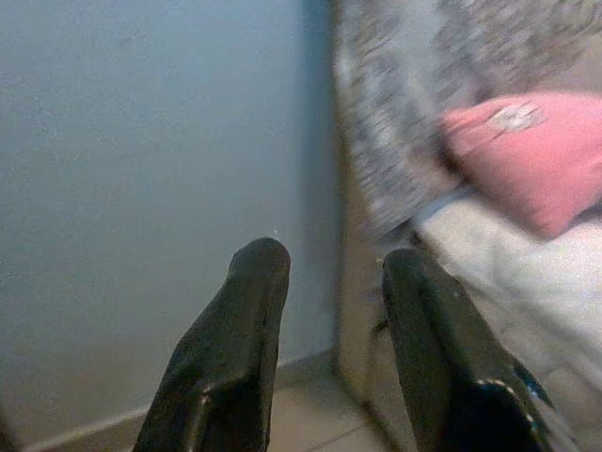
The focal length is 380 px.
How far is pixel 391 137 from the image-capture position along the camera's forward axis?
0.56 metres

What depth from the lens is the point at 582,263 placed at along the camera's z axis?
0.50m

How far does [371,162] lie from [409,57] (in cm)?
16.2

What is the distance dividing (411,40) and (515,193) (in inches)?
10.48

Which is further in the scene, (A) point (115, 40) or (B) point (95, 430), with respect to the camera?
(B) point (95, 430)

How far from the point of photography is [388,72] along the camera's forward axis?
1.797 ft

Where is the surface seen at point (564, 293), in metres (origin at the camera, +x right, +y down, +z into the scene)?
(0.326, 0.085, 0.481)

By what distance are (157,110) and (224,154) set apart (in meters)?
0.14

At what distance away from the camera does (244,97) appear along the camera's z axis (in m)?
0.69

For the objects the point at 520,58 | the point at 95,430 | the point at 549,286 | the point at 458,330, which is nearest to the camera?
the point at 458,330

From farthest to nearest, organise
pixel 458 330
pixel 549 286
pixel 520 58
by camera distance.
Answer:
pixel 520 58
pixel 549 286
pixel 458 330

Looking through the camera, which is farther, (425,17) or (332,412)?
(332,412)

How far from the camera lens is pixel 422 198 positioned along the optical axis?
582mm

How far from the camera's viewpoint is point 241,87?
67.7cm

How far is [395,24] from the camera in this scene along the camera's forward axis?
0.53m

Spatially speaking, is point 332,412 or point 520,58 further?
point 332,412

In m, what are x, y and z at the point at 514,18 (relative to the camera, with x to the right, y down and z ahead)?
(0.338, -0.338, 0.617)

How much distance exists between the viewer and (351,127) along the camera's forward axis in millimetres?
565

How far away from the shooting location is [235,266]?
0.09 m

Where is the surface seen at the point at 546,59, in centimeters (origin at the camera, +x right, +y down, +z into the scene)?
(42.7, -29.6, 67.5)

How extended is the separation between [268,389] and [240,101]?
2.218 feet

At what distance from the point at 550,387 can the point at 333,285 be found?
0.55m

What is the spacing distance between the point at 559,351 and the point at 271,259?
0.50 meters
